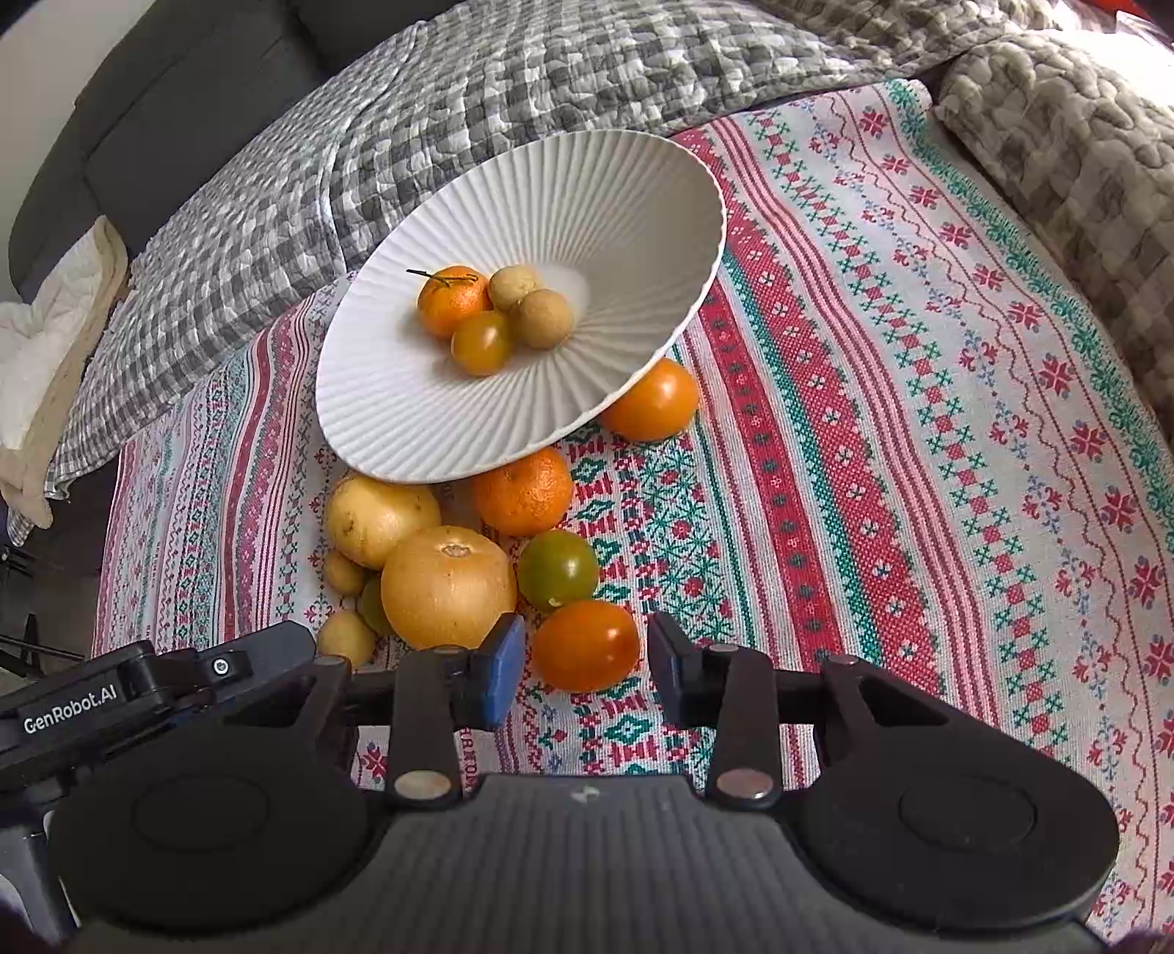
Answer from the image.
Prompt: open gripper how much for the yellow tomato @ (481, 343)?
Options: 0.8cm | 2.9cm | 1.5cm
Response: 2.9cm

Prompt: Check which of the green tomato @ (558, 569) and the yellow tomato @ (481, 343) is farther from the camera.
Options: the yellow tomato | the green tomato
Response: the yellow tomato

